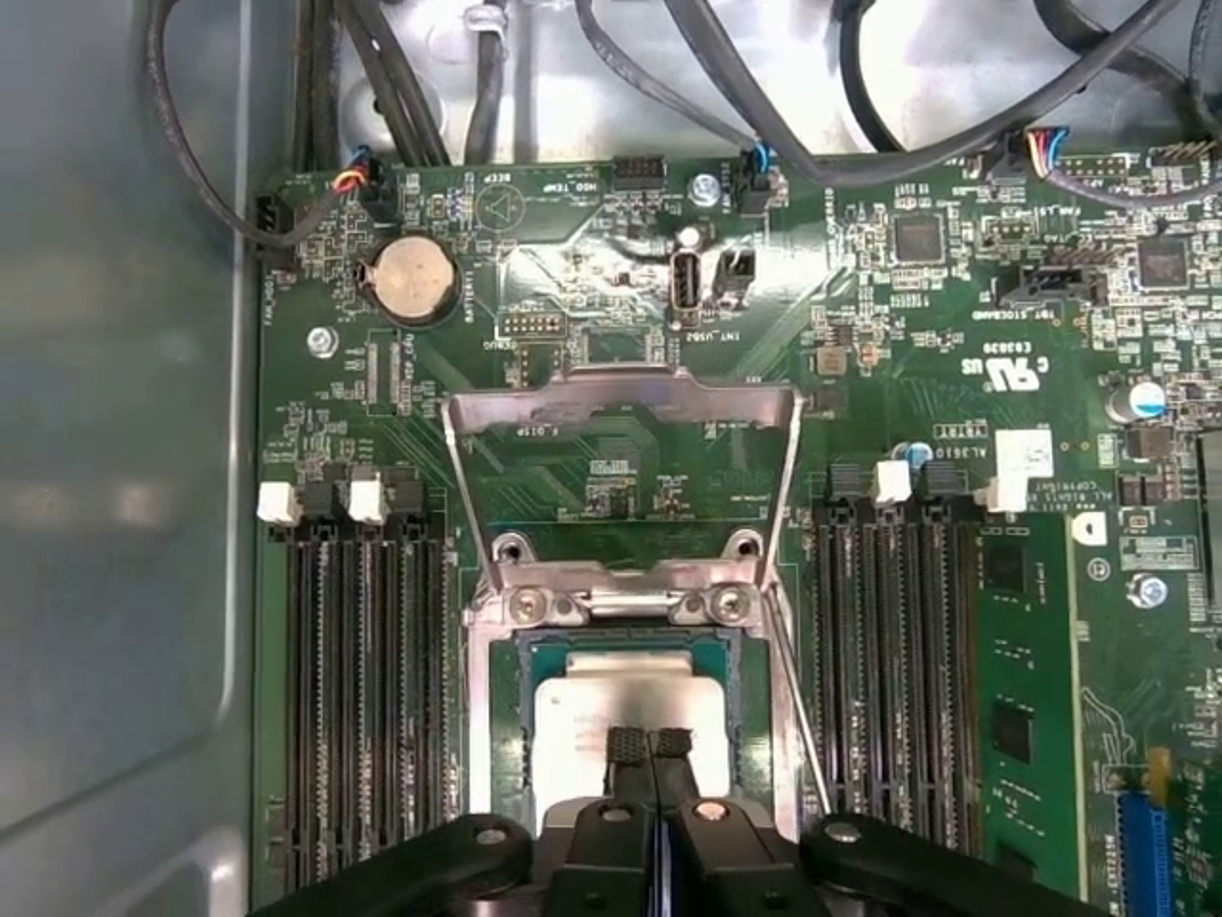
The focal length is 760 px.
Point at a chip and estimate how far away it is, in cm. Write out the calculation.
Location: (919, 230)
Opposite edges: (894, 238), (942, 238)
Span in the image = 942 − 894 = 48 px
True span ≈ 1.2 cm
Depth = focal length × true span / span in the image = 760 × 1.2 / 48 = 19.0 cm
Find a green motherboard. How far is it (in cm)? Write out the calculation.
Location: (978, 511)
Opposite edges: (267, 524), (1208, 538)
Span in the image = √((1208 − 267)² + (538 − 524)²) = 941 px
True span ≈ 21.8 cm
Depth = focal length × true span / span in the image = 760 × 21.8 / 941 = 17.6 cm
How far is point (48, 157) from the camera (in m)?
0.123
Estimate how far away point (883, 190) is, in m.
0.185
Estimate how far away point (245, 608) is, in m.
0.178
